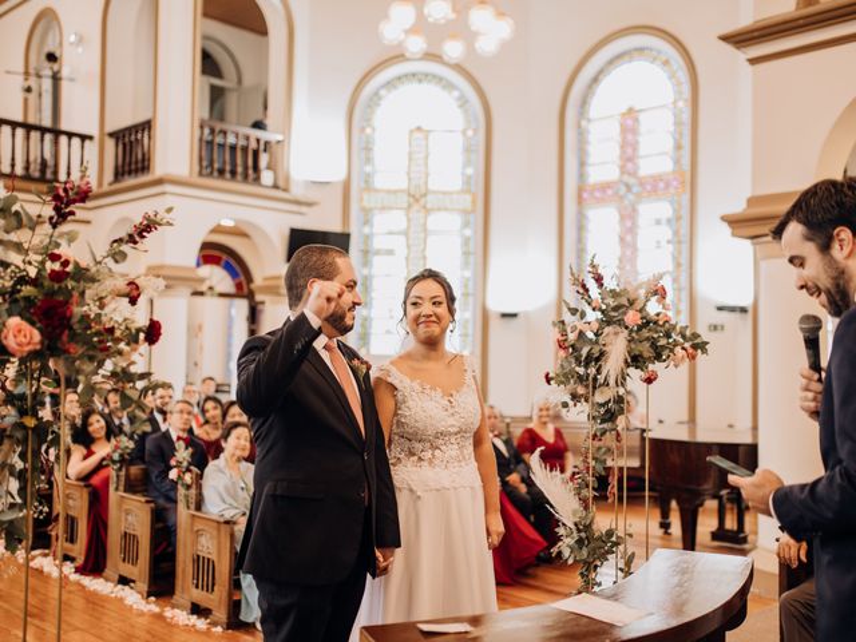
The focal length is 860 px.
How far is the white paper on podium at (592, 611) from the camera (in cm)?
233.8
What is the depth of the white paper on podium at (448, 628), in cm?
212.3
